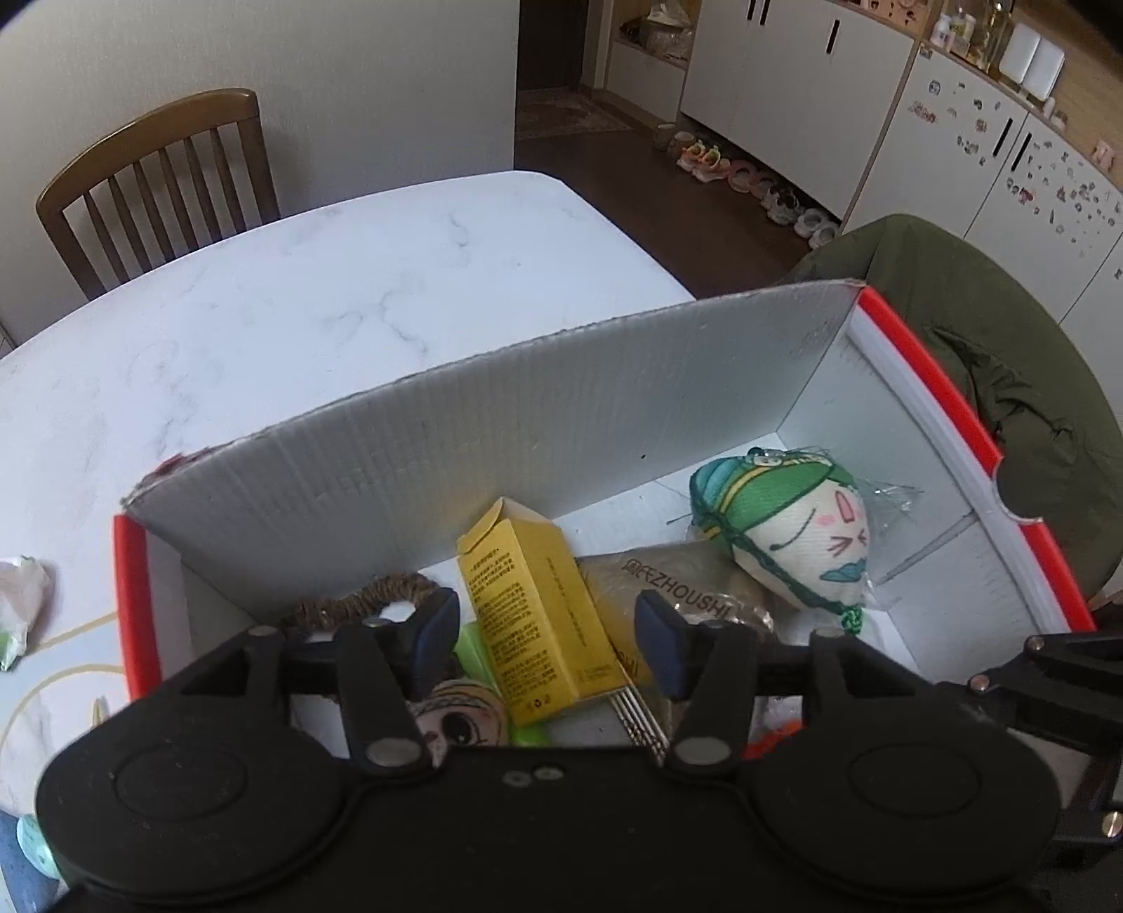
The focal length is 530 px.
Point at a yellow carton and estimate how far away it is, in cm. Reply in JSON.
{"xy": [541, 612], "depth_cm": 17.3}
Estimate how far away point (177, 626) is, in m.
0.113
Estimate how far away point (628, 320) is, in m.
0.150
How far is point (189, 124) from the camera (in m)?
0.559
